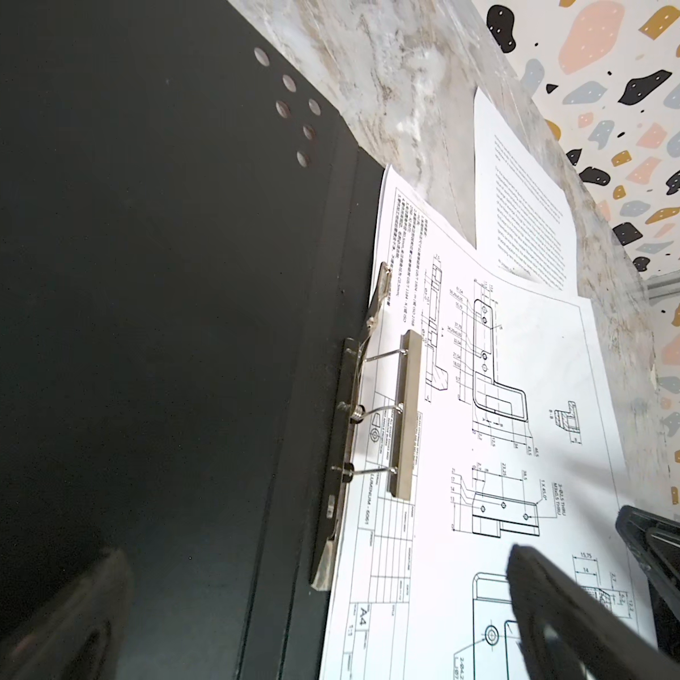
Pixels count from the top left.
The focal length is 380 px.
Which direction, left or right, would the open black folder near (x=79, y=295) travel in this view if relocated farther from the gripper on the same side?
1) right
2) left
2
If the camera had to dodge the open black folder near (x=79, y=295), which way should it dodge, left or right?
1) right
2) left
1
